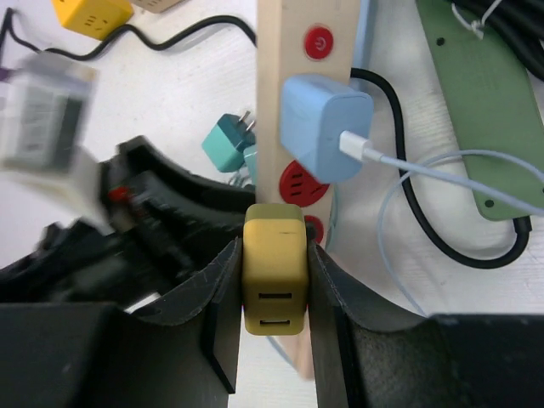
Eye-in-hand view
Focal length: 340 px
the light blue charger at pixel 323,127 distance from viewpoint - 0.145 m
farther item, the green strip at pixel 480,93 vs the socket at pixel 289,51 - the green strip
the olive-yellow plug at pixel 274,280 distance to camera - 0.121 m
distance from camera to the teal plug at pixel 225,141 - 0.322 m
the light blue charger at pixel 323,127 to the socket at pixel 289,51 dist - 0.046 m
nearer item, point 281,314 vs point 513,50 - point 281,314
